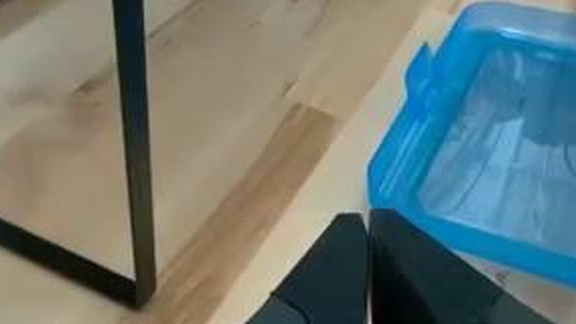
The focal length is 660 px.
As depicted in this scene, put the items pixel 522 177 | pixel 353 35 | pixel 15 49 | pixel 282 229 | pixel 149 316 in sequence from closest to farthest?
1. pixel 149 316
2. pixel 282 229
3. pixel 522 177
4. pixel 15 49
5. pixel 353 35

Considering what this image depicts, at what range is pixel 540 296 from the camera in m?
0.280

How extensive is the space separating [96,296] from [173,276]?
0.031 metres

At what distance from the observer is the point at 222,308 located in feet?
0.863

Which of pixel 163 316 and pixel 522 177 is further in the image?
pixel 522 177

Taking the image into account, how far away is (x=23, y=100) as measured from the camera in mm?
340

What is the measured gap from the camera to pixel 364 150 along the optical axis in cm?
34.0

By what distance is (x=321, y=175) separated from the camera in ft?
1.062

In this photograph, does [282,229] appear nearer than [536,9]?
Yes

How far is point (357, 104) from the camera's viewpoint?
36.9 centimetres

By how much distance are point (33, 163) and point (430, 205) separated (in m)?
0.189

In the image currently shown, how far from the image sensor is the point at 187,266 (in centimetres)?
27.5

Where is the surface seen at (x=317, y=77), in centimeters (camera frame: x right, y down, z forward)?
(1.7, -4.9, 38.2)

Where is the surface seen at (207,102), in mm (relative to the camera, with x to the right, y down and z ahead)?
(-43, -33, 355)

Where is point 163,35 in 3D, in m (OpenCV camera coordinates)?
(-0.075, -0.077, 0.397)

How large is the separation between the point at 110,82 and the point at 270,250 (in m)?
0.140

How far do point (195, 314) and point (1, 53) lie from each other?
0.202 meters

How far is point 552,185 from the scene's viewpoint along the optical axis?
33.5 centimetres

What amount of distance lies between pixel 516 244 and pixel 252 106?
5.99 inches

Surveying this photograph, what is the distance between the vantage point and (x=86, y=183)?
0.303m

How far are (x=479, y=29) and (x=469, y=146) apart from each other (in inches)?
4.52

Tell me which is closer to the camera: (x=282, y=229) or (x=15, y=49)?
(x=282, y=229)

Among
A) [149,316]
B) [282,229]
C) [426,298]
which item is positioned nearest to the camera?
[426,298]
